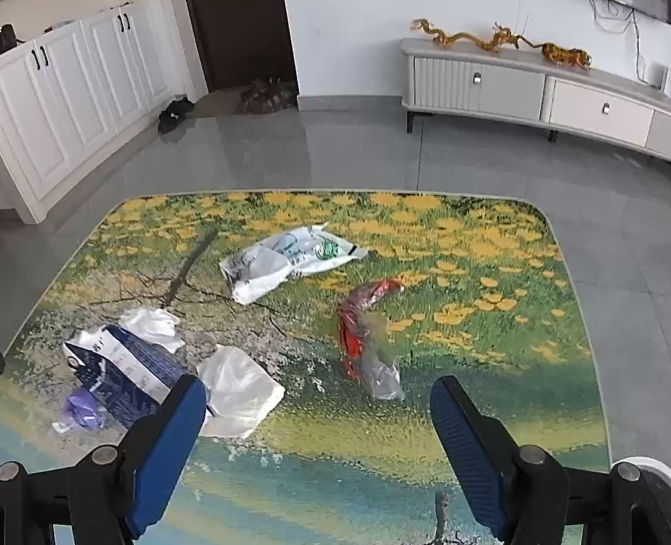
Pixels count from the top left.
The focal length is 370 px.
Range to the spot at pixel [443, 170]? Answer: 134.8 centimetres.
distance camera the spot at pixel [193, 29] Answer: 215.5 centimetres.
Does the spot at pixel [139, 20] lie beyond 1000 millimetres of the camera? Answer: Yes.
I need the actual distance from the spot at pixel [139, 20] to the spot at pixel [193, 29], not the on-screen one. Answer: 45.7 centimetres.
